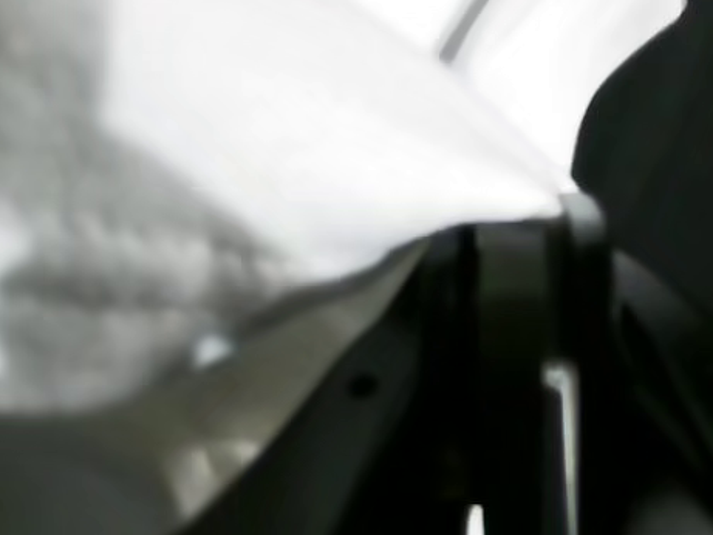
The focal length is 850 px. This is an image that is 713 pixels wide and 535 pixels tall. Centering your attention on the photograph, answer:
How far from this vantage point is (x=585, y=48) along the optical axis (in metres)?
0.203

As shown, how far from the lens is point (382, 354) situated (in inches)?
3.41

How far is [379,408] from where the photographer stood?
7.9cm

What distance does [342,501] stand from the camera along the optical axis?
2.68 inches

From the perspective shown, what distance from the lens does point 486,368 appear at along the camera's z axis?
91 mm
